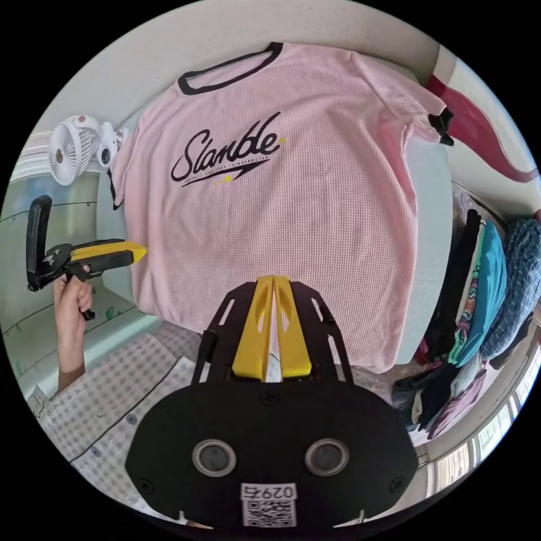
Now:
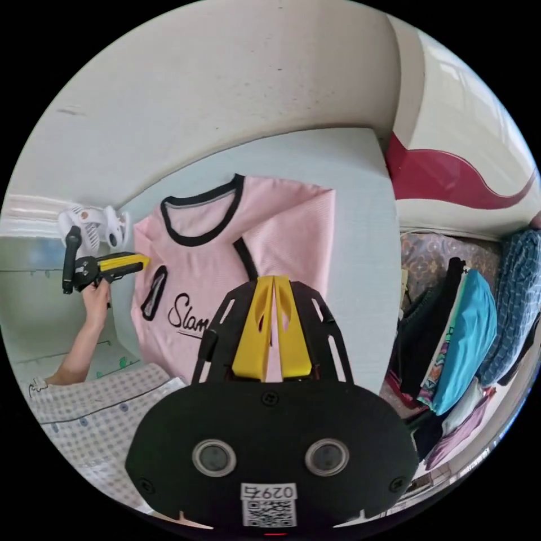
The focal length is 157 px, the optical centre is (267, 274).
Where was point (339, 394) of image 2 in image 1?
on the gripper
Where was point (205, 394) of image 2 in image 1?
on the gripper
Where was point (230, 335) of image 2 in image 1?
on the gripper
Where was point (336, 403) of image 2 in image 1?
on the gripper
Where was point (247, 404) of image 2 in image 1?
on the gripper
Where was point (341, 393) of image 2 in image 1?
on the gripper
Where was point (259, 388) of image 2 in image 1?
on the gripper
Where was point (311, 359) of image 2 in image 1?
on the gripper
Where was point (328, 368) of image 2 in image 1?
on the gripper
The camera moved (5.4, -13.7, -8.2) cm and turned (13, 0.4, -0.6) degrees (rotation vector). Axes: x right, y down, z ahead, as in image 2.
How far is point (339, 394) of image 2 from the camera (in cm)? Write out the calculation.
Match in image 1: it moves with the camera, so can't triangulate
Depth: about 4.3 cm
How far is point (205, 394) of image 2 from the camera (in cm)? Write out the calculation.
Match in image 1: it moves with the camera, so can't triangulate
Depth: about 4.4 cm
